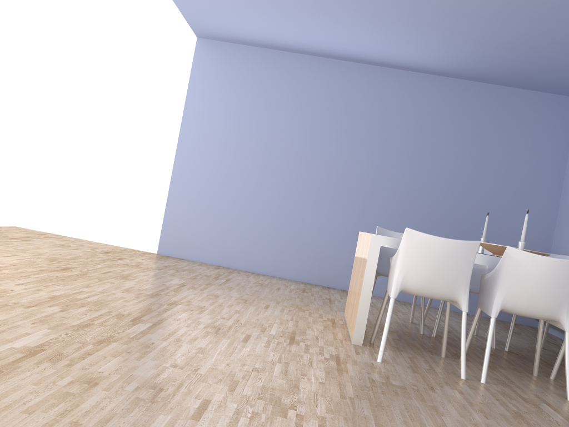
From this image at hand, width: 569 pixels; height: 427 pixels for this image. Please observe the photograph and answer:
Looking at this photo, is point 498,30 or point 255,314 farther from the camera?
point 498,30

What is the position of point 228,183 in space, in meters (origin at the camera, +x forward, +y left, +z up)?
(5.98, 0.68, 0.36)

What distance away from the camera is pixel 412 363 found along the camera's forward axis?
2949 mm

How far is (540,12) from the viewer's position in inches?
155

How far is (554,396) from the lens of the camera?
279cm

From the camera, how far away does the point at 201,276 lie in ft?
16.0

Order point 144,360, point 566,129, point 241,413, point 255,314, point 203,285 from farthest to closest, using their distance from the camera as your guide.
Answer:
point 566,129, point 203,285, point 255,314, point 144,360, point 241,413

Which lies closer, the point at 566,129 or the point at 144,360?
the point at 144,360

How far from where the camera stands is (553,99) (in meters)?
5.73

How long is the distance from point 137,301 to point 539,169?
4769 millimetres

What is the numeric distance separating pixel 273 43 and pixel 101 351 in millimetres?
4489

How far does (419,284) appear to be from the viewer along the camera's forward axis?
2914 millimetres

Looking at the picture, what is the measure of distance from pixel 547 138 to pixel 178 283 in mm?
4490

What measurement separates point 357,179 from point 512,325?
2521 mm

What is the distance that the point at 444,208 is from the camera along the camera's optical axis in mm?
5791

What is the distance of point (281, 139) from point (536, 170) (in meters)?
2.99

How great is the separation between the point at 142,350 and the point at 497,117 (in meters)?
5.03

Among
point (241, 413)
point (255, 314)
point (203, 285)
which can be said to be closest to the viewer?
point (241, 413)

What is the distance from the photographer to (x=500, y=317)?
5720 millimetres

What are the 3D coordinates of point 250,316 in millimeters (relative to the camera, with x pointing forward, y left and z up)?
(3424, 234, -716)

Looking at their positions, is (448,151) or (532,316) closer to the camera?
(532,316)

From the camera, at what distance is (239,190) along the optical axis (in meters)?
5.97

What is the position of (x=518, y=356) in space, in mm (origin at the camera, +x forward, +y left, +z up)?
(3749, -1777, -1088)
